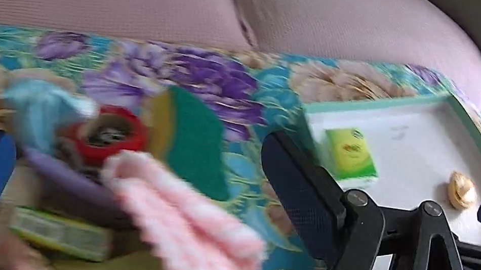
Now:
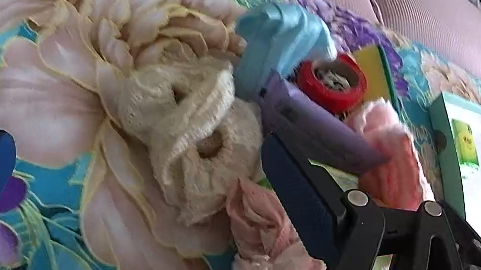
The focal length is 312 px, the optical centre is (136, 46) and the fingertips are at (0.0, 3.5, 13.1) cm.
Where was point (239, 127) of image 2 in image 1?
[13, 189]
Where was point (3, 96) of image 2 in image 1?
out of view
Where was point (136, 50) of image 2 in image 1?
out of view
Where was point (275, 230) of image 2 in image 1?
out of view
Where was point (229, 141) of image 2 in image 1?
[2, 202]
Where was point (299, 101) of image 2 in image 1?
[41, 164]
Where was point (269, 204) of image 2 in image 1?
[12, 250]
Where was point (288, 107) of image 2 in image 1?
[36, 170]
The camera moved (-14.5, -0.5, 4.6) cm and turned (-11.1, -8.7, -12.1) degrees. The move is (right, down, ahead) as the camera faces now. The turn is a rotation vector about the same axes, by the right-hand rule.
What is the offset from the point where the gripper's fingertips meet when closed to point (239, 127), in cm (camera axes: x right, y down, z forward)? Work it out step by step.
In image 1: (13, 189)
Lens distortion: too large to triangulate
Estimated depth: about 18.5 cm
Right of the camera: about 6.5 cm
Down from the camera: about 5.1 cm
Offset = (right, down, depth) - fingertips = (6.5, 5.1, 18.5) - (0.0, 3.5, 13.1) = (6.5, 1.6, 5.4) cm
Would closing now pinch that exact spot? no
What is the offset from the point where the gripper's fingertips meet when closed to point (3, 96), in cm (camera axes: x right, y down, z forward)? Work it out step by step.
In image 1: out of view, so can't triangulate
Estimated depth: about 21.6 cm
Right of the camera: about -9.9 cm
Down from the camera: about 3.7 cm
Offset = (right, down, depth) - fingertips = (-9.9, 3.7, 21.6) - (0.0, 3.5, 13.1) = (-9.9, 0.2, 8.5) cm
Would closing now pinch that exact spot? no
